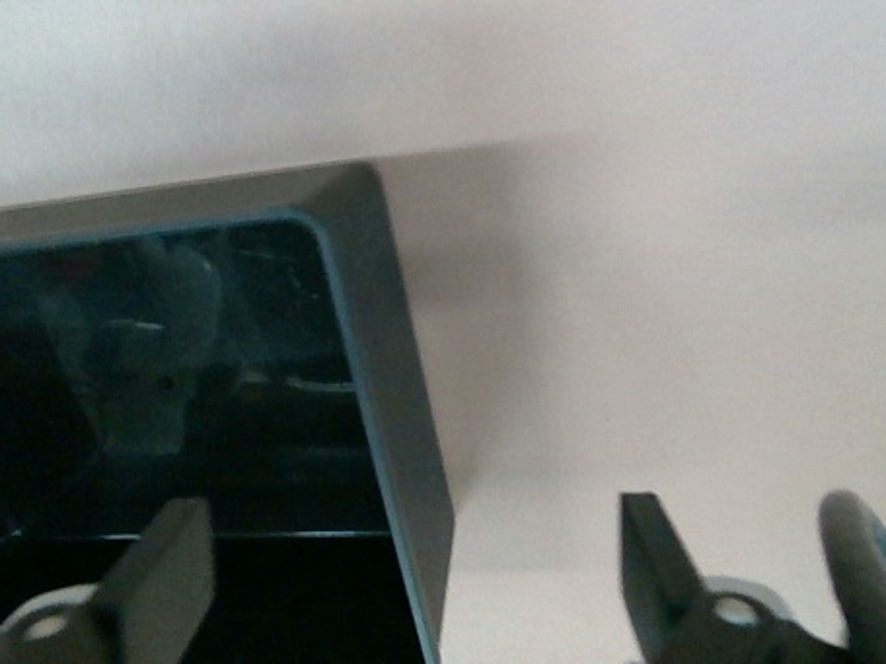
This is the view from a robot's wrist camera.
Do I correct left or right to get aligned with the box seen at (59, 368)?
left
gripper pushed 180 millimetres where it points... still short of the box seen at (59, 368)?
yep
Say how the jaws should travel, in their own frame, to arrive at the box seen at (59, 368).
209 millimetres to the left, 41 millimetres down, 246 millimetres forward
